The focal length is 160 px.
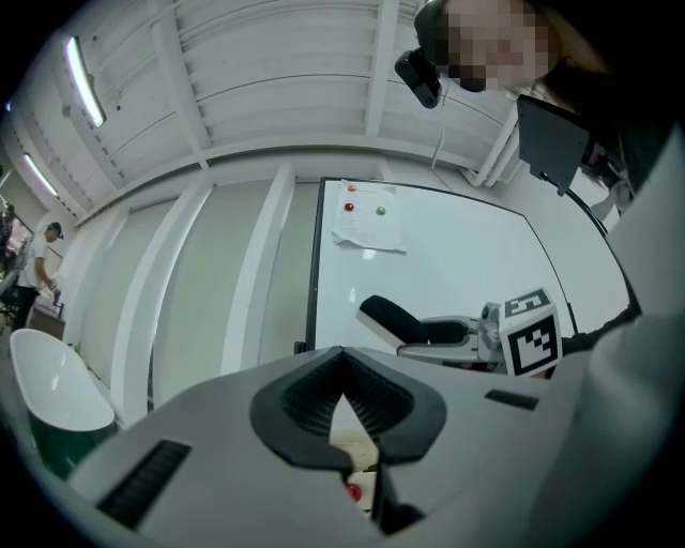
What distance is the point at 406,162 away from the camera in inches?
55.10

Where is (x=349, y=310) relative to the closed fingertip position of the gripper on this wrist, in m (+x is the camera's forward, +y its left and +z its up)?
(0.237, -0.008, -0.032)

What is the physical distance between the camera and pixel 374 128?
3.612 feet

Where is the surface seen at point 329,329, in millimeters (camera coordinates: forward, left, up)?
(326, 27, -120)

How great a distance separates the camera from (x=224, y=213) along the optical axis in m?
1.19

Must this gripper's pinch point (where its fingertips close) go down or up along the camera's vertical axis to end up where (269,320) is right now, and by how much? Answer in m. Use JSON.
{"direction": "down", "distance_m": 0.212}

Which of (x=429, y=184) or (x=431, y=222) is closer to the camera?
(x=431, y=222)

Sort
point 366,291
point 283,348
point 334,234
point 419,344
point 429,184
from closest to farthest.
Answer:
point 419,344
point 366,291
point 334,234
point 283,348
point 429,184

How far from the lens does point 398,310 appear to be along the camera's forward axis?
0.22 metres

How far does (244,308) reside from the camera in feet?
2.11

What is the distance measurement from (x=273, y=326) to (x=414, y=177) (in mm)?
1600

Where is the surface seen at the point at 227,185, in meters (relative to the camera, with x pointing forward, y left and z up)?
(1.366, 1.199, 0.901)

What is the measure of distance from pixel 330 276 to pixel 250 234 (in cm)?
100.7

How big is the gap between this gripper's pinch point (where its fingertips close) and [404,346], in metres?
0.11

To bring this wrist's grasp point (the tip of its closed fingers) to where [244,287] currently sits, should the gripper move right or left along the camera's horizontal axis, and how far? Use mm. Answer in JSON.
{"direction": "left", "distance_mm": 466}

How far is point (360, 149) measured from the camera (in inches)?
55.19

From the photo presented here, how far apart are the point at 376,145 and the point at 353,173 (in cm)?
33.9

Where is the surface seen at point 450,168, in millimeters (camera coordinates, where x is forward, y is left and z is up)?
(1492, -1255, 1205)

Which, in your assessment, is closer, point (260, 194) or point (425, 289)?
point (425, 289)

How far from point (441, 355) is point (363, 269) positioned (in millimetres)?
272

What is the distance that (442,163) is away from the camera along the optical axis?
4.775 ft

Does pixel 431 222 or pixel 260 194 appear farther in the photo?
pixel 260 194

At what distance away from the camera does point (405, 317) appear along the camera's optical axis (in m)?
0.21

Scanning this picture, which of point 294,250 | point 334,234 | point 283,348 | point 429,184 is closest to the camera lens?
point 334,234

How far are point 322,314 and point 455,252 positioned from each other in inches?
17.29

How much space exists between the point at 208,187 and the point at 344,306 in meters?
1.93

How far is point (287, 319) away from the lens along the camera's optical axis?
83.2cm
